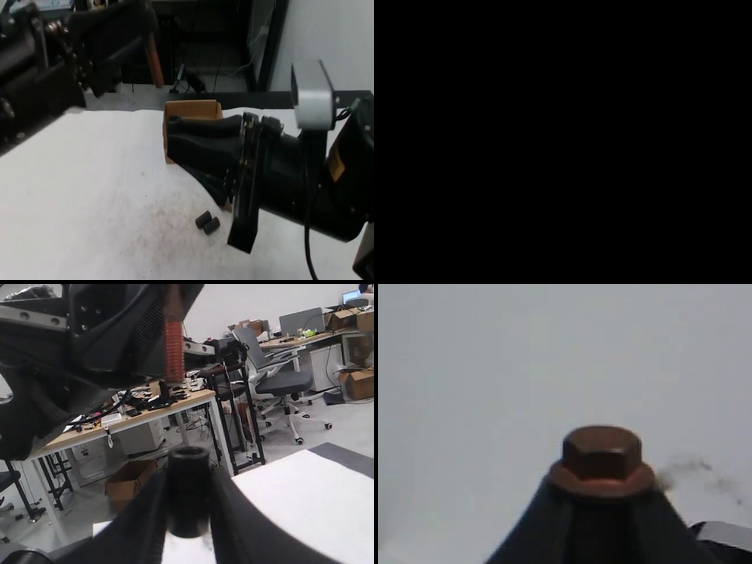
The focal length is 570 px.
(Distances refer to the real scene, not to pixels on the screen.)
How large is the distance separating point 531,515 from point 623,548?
0.68 inches

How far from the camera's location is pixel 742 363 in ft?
1.437

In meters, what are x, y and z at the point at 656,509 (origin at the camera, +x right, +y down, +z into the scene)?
(0.016, 0.015, 0.101)

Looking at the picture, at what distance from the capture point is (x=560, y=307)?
49.5 cm

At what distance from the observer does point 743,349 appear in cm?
43.5

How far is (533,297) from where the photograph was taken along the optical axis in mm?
504

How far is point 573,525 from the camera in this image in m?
0.103

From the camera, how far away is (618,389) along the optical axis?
0.489 metres

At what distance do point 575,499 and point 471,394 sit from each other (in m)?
0.466

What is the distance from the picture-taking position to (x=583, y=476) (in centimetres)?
10.5

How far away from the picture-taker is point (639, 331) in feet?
1.536

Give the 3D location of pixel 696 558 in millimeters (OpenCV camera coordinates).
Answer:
(19, 19, 86)

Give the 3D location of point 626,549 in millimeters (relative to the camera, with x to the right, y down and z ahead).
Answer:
(11, 22, 107)

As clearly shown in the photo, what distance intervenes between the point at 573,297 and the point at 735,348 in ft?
0.472

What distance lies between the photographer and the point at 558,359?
50.7cm
